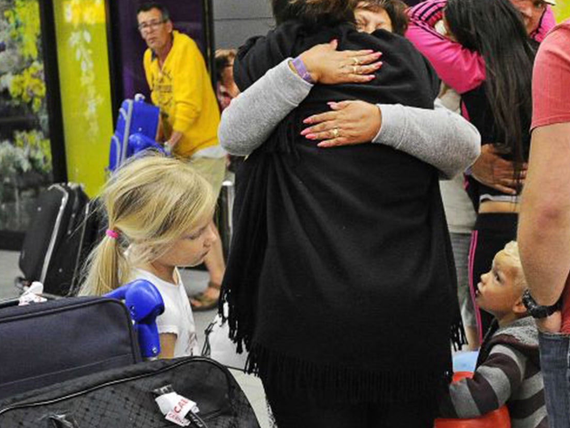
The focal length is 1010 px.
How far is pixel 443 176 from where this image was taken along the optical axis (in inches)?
80.2

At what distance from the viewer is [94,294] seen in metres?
2.29

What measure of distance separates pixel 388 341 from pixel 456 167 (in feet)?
1.24

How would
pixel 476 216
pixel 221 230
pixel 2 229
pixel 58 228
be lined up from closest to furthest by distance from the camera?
pixel 476 216 < pixel 58 228 < pixel 221 230 < pixel 2 229

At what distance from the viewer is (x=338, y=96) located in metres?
1.91

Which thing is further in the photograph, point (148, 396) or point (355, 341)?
point (355, 341)

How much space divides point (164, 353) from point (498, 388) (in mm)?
748

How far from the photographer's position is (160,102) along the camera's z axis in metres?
6.72

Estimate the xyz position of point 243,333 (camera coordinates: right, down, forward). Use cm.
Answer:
(-9, 24, 208)

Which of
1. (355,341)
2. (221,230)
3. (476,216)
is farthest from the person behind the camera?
(221,230)

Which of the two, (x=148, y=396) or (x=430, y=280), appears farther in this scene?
(x=430, y=280)

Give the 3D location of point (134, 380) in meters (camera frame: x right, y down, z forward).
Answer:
(-0.22, 0.24, 1.49)

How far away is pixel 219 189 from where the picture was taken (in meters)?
6.11

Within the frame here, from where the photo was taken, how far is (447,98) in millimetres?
2971

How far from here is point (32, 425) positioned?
1346 mm

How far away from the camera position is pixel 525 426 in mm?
2352

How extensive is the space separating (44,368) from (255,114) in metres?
0.62

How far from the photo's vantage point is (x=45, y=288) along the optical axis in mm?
4978

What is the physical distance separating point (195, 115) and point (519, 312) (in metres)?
4.22

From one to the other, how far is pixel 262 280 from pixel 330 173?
0.25 m

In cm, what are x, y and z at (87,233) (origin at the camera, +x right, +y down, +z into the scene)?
(-96, 10, 505)

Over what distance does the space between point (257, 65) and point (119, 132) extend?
4453 millimetres

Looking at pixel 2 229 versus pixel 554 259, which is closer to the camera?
pixel 554 259
